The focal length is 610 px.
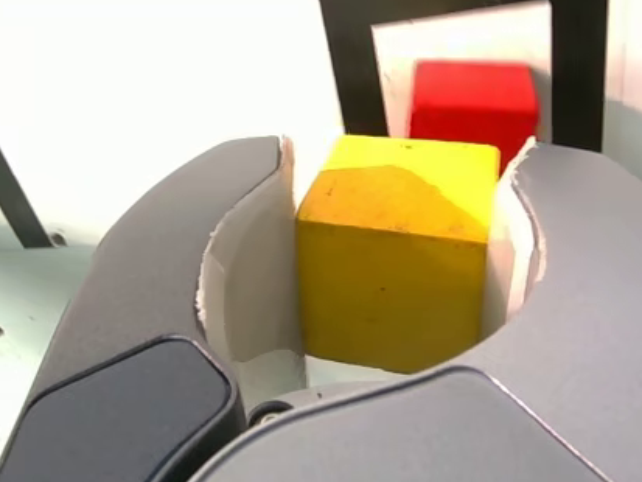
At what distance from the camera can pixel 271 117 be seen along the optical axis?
9.80 inches

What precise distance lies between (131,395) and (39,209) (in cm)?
27.0

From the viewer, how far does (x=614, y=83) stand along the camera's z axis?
0.217 meters

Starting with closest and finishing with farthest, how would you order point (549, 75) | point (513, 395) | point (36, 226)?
point (513, 395)
point (549, 75)
point (36, 226)

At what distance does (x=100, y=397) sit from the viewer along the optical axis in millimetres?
69

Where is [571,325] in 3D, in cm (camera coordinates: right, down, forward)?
(2.8, 0.9, 6.9)

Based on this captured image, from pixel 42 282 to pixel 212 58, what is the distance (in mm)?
181

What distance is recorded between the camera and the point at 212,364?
71 millimetres

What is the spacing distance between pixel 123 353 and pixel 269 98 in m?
0.186

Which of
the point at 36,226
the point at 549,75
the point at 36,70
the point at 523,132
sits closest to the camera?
the point at 523,132

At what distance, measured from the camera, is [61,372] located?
0.072 m

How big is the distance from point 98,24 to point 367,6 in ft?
0.359

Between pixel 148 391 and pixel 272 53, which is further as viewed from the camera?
pixel 272 53

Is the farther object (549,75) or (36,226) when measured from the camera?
(36,226)

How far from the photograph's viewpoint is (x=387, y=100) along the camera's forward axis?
23.6 cm

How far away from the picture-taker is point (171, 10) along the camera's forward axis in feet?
0.748

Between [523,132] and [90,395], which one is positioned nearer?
[90,395]

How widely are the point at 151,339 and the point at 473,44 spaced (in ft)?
0.595

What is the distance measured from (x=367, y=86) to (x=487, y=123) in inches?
2.35

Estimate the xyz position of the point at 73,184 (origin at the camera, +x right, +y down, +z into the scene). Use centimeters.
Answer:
(-12.1, -2.8, 29.1)

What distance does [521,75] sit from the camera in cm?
21.0

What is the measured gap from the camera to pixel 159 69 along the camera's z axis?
0.244 meters

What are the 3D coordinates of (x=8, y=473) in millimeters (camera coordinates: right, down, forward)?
(-32, 24, 63)
